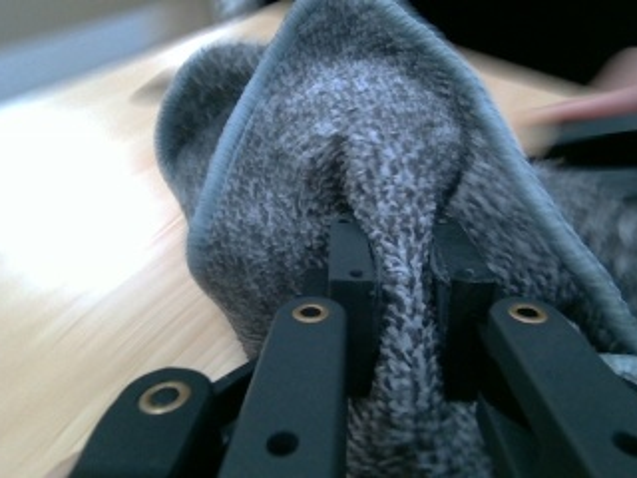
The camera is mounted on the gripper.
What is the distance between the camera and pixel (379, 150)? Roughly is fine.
4 in
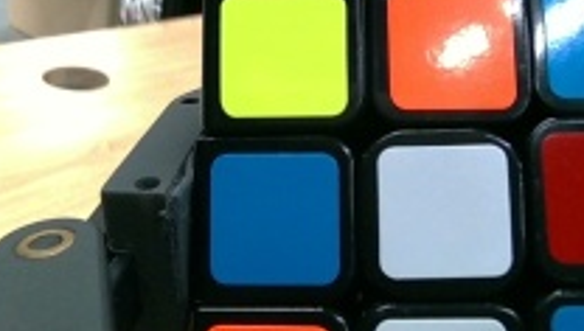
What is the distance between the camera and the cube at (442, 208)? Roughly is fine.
3 in
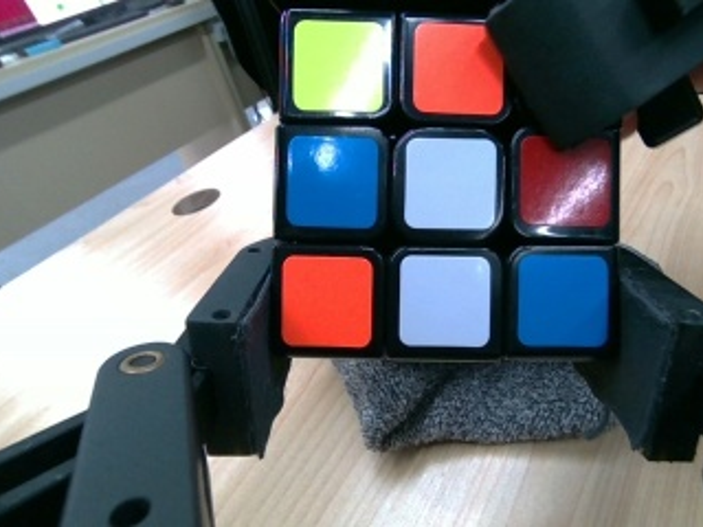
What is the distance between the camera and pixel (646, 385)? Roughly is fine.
3 in
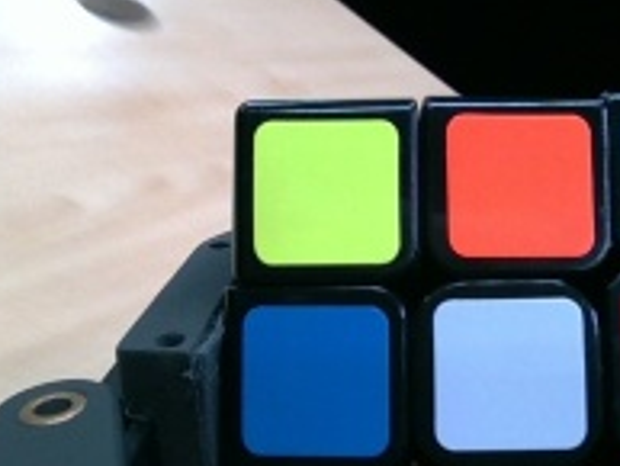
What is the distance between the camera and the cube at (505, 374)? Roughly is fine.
3 in
